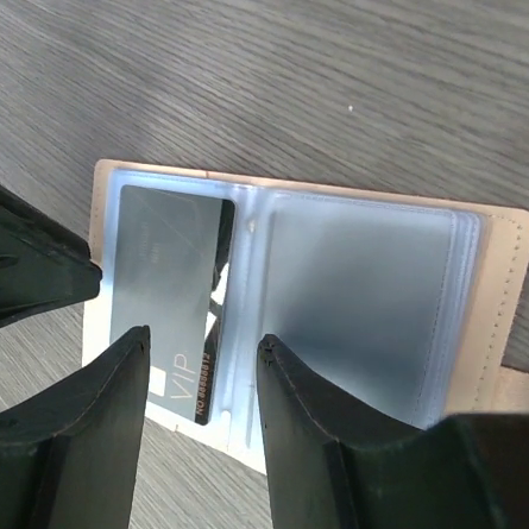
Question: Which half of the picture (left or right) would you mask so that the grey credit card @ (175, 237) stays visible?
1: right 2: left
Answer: 1

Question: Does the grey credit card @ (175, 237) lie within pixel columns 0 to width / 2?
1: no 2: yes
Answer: 2

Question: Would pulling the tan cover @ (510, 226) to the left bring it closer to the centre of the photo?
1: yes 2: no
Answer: 1

